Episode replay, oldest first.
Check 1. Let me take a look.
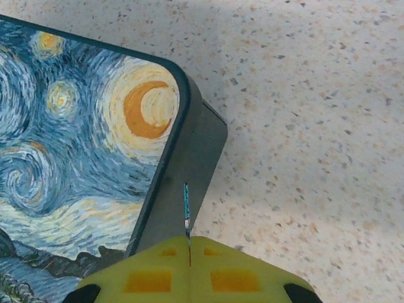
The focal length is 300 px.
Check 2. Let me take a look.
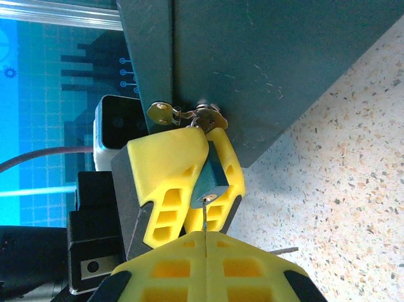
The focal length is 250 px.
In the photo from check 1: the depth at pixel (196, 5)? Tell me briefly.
18.0 cm or so.
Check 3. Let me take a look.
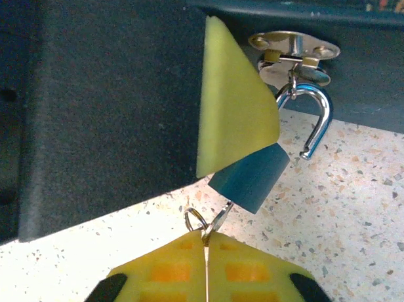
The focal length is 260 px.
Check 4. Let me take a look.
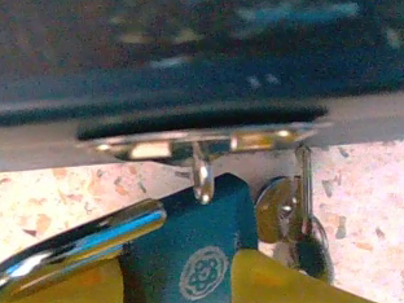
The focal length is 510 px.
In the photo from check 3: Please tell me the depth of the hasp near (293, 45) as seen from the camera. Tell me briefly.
Approximately 6.5 cm.
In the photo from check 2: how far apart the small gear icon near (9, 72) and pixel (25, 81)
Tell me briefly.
Approximately 4.5 cm.
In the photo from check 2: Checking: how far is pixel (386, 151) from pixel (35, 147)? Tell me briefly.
Estimated: 77.9 cm.
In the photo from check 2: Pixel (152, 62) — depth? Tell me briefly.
8.9 cm from the camera.
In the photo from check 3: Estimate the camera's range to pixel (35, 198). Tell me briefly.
About 3.9 cm.
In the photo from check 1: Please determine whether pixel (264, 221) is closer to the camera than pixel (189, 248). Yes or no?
No
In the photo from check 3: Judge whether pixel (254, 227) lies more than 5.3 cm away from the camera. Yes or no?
Yes
